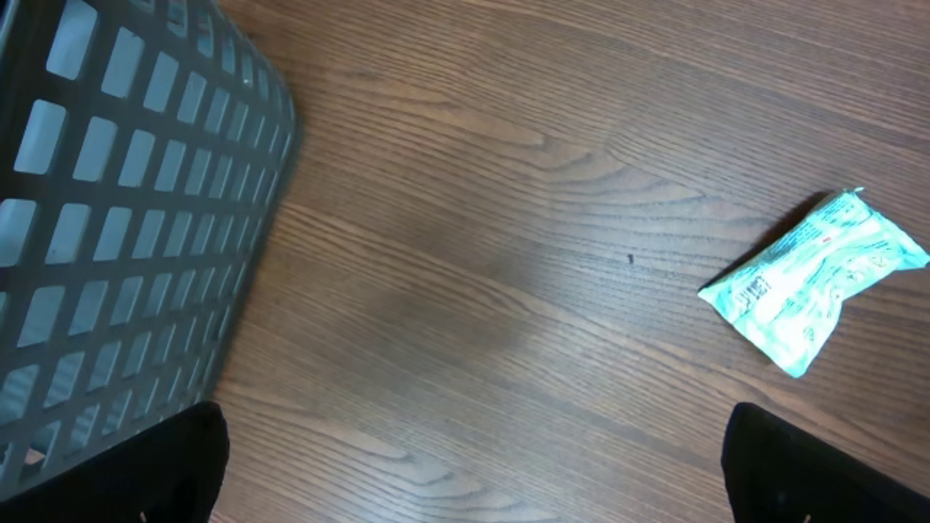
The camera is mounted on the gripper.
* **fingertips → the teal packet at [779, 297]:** 333mm
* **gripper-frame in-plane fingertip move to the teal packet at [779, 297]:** 226mm to the right and 99mm down
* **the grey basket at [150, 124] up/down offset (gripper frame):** 34mm up
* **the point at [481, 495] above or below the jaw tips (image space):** below
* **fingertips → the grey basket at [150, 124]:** 215mm
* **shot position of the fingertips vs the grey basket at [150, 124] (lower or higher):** lower
